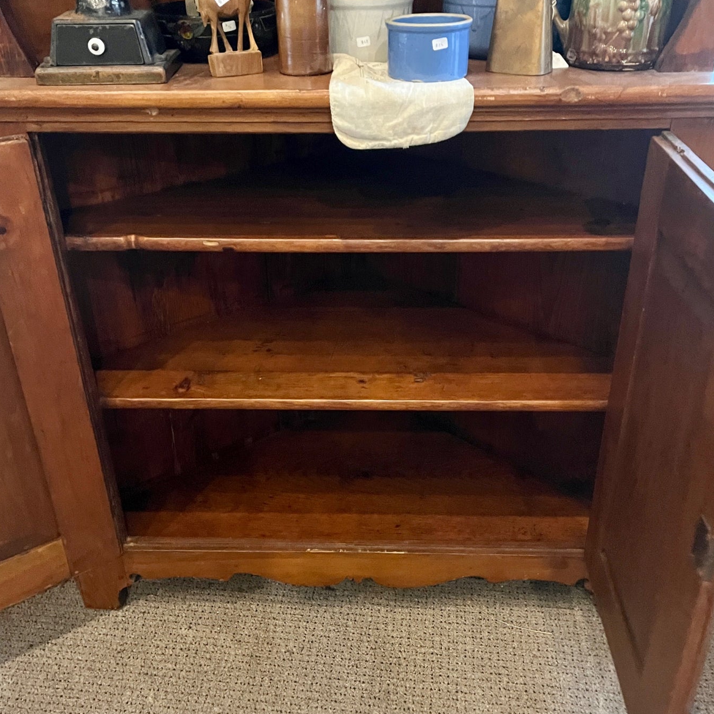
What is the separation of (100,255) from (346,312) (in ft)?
1.61

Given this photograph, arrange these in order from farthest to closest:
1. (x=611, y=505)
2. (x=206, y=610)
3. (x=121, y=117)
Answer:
(x=206, y=610), (x=611, y=505), (x=121, y=117)

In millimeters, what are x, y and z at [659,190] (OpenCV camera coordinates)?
(403, -222, 932)

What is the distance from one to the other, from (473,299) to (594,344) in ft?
0.89

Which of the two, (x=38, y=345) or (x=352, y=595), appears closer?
(x=38, y=345)

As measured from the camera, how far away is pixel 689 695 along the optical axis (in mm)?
842

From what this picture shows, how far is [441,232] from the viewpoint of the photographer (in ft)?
3.56

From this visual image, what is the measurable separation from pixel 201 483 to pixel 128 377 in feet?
1.15

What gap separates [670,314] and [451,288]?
666 mm

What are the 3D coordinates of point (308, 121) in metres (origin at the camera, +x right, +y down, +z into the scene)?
(-0.07, -0.32, 0.96)

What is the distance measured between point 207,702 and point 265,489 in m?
0.42

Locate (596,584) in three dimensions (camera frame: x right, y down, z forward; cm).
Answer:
(42, 40, 125)

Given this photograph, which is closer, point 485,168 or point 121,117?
point 121,117

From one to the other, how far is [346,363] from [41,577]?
0.66 metres

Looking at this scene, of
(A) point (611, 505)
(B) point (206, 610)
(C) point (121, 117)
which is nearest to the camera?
(C) point (121, 117)

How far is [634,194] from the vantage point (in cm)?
116

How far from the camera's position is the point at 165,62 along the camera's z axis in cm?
99

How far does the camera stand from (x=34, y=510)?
1215 mm

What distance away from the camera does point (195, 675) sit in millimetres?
1261

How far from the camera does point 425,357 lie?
1304mm

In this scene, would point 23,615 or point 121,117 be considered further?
point 23,615

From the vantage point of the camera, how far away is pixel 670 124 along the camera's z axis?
957 millimetres

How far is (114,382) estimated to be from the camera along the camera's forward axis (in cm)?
125
